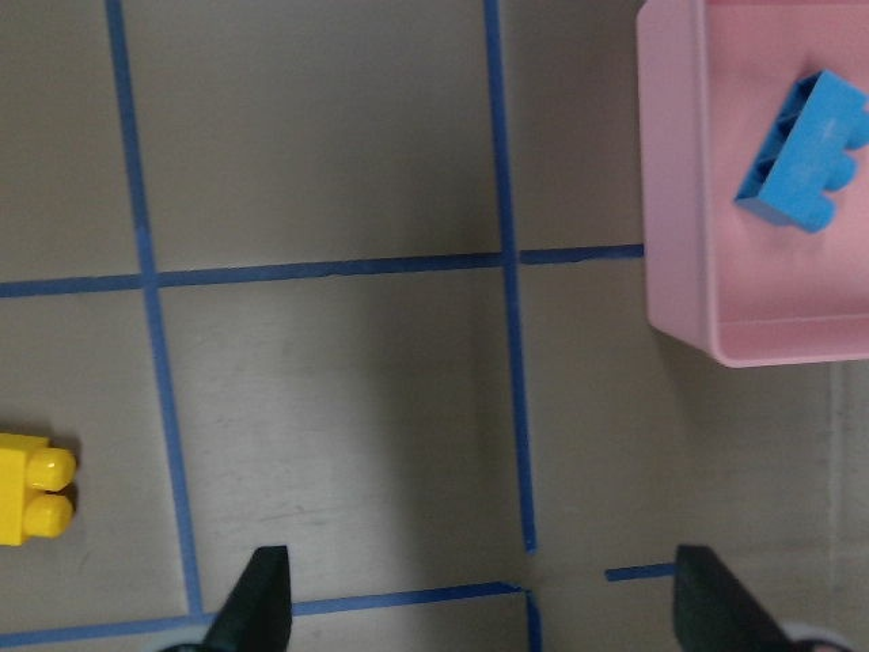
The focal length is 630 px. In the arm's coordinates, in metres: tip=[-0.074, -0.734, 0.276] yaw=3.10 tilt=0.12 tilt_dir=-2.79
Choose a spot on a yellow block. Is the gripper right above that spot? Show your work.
Yellow block: pixel (30, 491)
Going straight down, the gripper lands at: (415, 384)
Gap right in the picture ≈ -0.247 m
Gap up in the picture ≈ -0.056 m
Picture right, in the arm's axes = (cos(yaw), sin(yaw)) = (cos(3.10), sin(3.10)) = (-0.999, 0.042)
Picture up, in the arm's axes = (-sin(yaw), cos(yaw)) = (-0.042, -0.999)
Move = gap right * picture right + gap up * picture up = -0.247 * (-0.999, 0.042) + (-0.056) * (-0.042, -0.999) = (0.249, 0.046) m
New position = tip + move = (-0.074, -0.734) + (0.249, 0.046) = (0.175, -0.688) m
Distance to move = sqrt(0.249^2 + 0.046^2) = 0.253 m
Lined up (within 0.02 m)? 0.253 >= 0.02, so no
